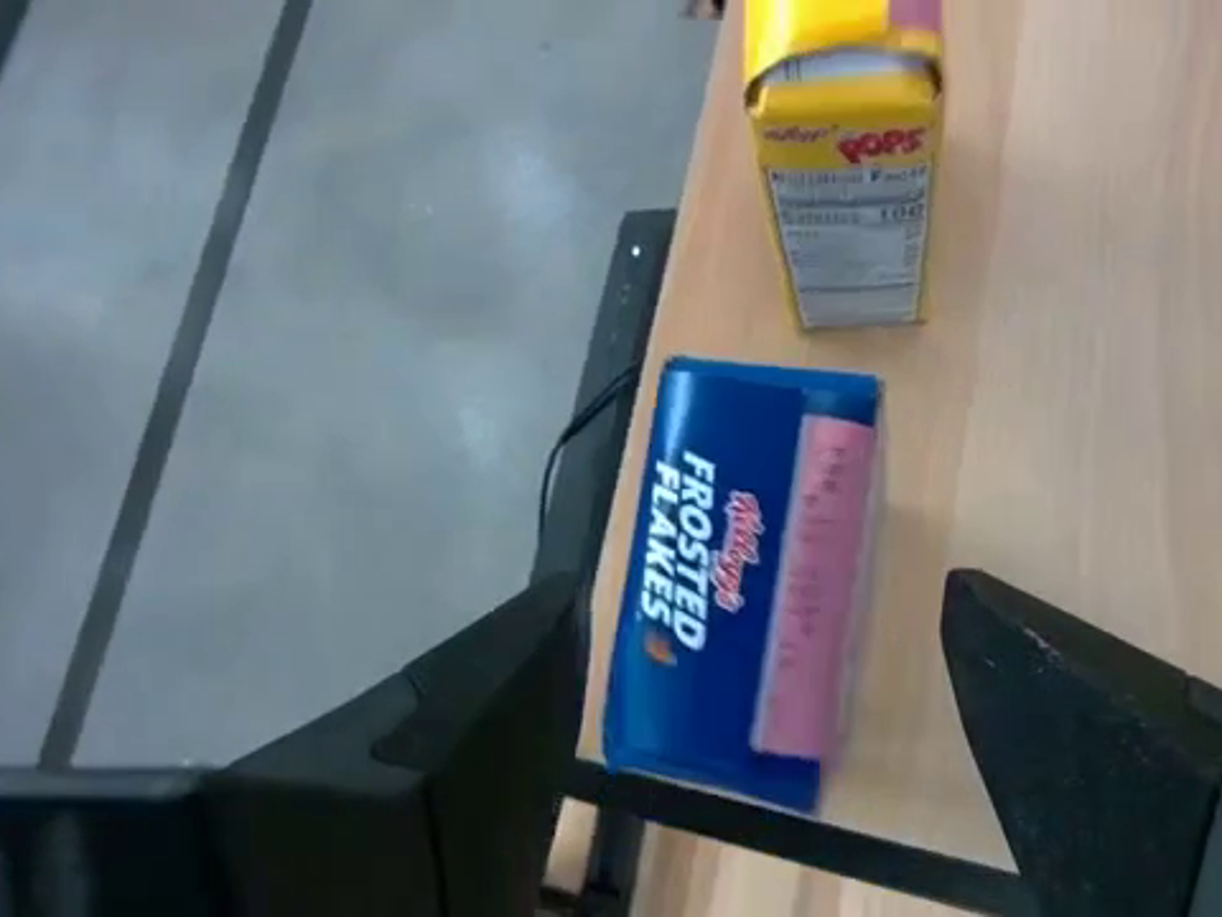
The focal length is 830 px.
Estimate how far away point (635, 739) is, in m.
0.134
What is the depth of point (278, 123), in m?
1.711
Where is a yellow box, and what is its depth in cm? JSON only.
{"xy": [841, 54], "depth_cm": 15.2}
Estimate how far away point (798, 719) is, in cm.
12.7
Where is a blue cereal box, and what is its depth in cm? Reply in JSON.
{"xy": [752, 548], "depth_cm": 13.3}
